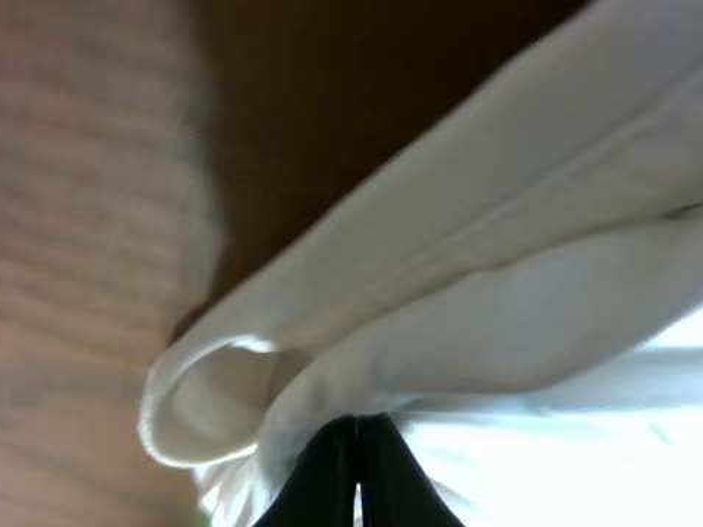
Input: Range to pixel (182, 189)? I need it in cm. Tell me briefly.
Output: The estimated depth of pixel (182, 189) from the camera is 7.0 centimetres.
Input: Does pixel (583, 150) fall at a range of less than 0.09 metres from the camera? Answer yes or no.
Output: Yes
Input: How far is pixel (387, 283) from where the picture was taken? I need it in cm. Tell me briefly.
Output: Pixel (387, 283) appears at a camera distance of 7.4 centimetres.
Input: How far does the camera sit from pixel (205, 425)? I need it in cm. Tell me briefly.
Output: Relative to the camera, pixel (205, 425) sits at a depth of 9.7 centimetres.
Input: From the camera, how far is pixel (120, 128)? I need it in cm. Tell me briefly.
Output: From the viewpoint of this photo, pixel (120, 128) is 6.5 centimetres away.
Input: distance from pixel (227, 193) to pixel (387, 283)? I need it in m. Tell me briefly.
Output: As the crow flies, pixel (227, 193) to pixel (387, 283) is 0.028 metres.
